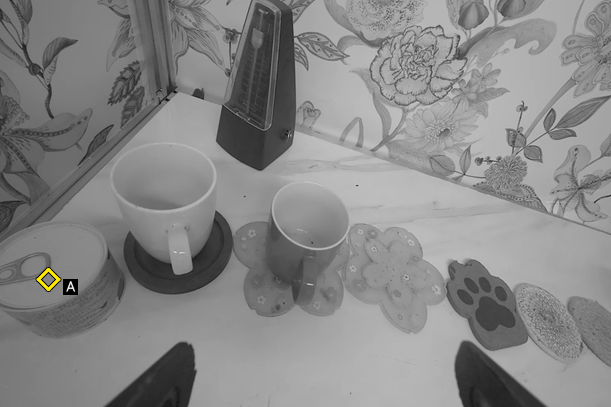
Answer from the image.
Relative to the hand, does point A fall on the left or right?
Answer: Left
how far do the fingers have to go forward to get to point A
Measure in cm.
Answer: 10.3 cm
